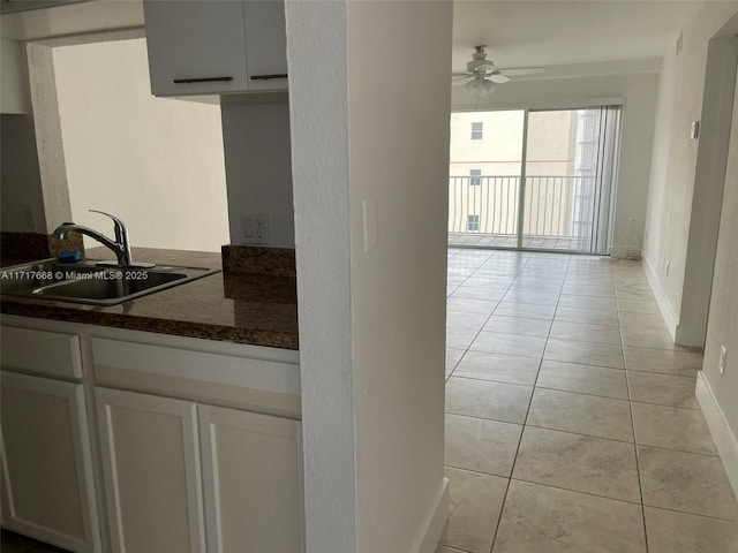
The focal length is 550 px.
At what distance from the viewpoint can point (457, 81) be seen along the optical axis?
247 inches

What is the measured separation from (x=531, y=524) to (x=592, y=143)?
6081 millimetres

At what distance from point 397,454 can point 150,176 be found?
2.90 metres

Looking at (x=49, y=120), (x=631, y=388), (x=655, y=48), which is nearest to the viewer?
(x=49, y=120)

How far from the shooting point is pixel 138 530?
1.63 meters

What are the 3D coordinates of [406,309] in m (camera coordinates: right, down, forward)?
(0.10, 0.09, 1.44)

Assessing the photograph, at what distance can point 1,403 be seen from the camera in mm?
1758

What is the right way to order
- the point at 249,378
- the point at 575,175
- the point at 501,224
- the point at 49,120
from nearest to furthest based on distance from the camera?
the point at 249,378
the point at 49,120
the point at 575,175
the point at 501,224

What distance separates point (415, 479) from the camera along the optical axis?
1662 millimetres

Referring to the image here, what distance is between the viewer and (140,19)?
2.06m

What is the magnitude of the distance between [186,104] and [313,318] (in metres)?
3.45

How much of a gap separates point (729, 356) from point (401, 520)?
1721mm

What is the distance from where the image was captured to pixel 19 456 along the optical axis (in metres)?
1.78

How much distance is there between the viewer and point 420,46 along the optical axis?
1387 millimetres

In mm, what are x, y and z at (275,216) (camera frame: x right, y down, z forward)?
(-350, -226, 2051)

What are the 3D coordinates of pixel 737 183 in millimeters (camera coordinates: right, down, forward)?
(1681, -424, 2512)

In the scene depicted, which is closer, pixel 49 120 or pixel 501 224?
pixel 49 120

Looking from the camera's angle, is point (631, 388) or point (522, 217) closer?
point (631, 388)

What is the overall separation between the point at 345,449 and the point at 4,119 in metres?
2.33

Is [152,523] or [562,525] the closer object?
[152,523]

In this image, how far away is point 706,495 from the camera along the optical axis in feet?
6.91

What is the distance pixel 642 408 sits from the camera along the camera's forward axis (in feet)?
9.25

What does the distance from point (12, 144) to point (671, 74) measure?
554 cm
